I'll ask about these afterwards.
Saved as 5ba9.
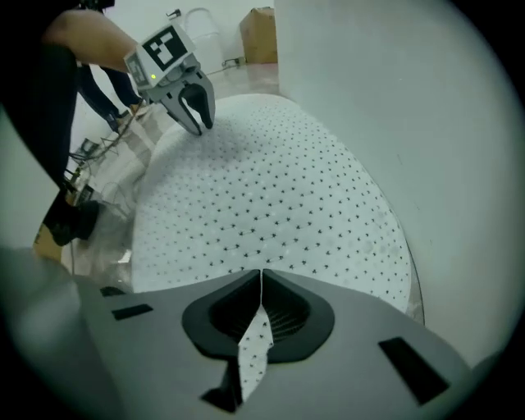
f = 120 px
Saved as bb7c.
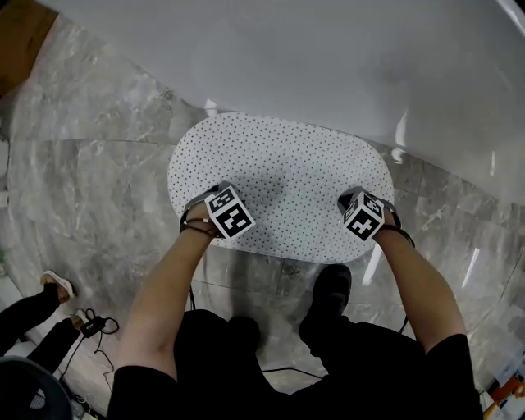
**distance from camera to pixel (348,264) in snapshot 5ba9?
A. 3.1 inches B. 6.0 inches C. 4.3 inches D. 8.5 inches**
C. 4.3 inches

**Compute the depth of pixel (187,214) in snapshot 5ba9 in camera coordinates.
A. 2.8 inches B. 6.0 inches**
B. 6.0 inches

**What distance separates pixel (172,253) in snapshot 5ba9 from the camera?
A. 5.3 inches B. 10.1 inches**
A. 5.3 inches

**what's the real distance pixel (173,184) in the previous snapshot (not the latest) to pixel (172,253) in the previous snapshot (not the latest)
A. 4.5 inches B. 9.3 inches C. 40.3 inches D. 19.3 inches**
A. 4.5 inches

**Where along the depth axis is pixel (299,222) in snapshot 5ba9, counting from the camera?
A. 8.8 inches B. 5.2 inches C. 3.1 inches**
B. 5.2 inches

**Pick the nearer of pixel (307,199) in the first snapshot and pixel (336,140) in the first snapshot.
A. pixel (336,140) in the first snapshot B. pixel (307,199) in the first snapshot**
B. pixel (307,199) in the first snapshot

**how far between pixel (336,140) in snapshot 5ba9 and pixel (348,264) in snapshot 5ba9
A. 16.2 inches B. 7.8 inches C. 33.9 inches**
B. 7.8 inches

